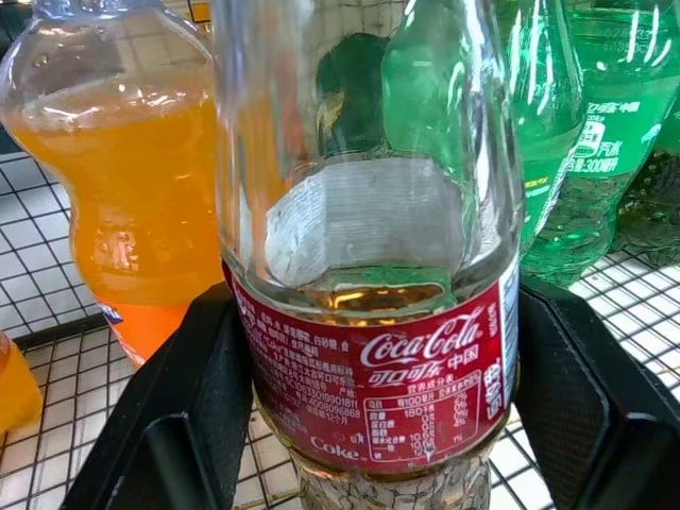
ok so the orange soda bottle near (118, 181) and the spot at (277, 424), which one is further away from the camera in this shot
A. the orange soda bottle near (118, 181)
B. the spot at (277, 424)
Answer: A.
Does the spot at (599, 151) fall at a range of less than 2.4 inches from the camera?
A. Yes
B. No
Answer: B.
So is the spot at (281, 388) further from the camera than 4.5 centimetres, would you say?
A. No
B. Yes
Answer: B.
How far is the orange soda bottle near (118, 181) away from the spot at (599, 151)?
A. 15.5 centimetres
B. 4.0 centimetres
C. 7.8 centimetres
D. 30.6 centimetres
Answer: A.
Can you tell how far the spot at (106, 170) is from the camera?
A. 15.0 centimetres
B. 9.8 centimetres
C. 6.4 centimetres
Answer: B.
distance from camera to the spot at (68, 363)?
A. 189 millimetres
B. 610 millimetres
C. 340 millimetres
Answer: A.
